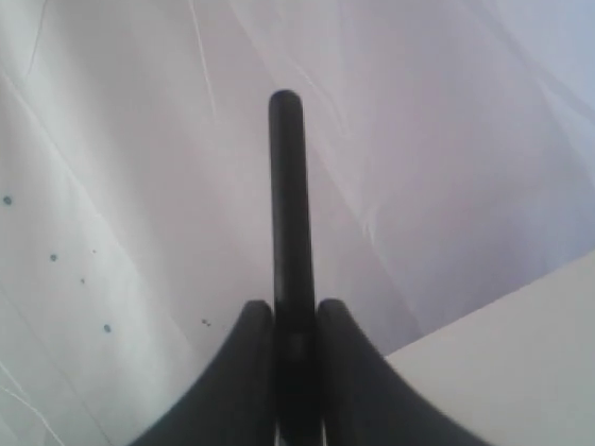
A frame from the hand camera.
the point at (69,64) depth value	21.4in
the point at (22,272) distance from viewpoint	24.2in
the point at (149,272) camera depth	24.0in
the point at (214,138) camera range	22.4in
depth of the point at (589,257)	21.0in
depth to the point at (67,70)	21.5in
